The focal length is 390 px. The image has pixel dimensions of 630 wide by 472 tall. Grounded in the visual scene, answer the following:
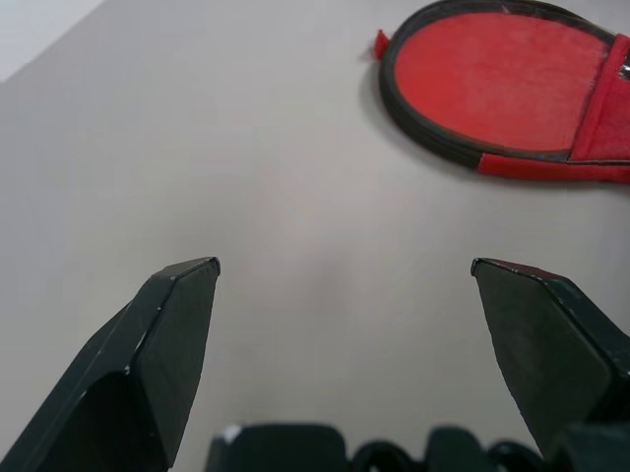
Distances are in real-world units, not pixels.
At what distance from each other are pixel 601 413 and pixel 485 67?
10.82 inches

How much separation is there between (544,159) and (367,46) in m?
0.16

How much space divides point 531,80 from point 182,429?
29.8 centimetres

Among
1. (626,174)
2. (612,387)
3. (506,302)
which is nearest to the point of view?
(612,387)

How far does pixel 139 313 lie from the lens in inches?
2.63

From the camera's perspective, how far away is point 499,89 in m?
0.26

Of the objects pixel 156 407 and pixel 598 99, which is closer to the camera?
pixel 156 407

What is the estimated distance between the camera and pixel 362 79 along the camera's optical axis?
281 mm

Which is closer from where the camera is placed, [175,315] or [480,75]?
[175,315]

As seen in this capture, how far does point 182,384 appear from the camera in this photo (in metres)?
0.07

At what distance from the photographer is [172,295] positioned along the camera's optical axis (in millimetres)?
71

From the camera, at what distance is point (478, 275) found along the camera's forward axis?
10.1 centimetres

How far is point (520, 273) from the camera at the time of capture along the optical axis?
8.2cm

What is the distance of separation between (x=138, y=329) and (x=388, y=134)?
217mm

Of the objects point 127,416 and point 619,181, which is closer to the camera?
point 127,416

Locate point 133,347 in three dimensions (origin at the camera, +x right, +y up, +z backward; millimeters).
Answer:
(-29, -17, -61)

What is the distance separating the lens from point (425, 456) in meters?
0.06

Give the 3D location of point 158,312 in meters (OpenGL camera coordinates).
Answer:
(-0.027, -0.013, -0.067)

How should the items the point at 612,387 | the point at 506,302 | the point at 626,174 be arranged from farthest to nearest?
the point at 626,174, the point at 506,302, the point at 612,387

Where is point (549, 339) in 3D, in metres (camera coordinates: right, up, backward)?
(0.043, -0.019, -0.071)

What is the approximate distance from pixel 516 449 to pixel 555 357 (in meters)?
0.02

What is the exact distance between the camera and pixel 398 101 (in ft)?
0.83

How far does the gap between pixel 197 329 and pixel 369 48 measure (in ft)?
0.92
